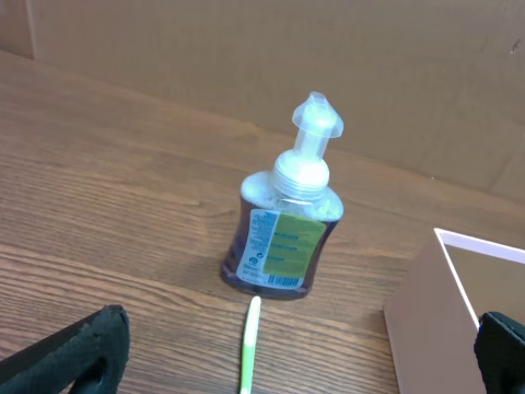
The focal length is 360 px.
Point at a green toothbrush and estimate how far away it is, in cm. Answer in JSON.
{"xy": [254, 310], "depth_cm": 28.4}
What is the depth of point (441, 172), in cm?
63.5
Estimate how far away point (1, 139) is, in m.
0.380
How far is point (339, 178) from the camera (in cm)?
53.3
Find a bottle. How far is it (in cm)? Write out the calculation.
Pixel: (290, 203)
Edge pixels: (247, 177), (341, 217)
Apparent size = sqrt((341 - 247)^2 + (217 - 177)^2) = 102 px
Real size ≈ 7.7 cm
Distance = focal length * real size / apparent size = 360 * 7.7 / 102 = 27.2 cm
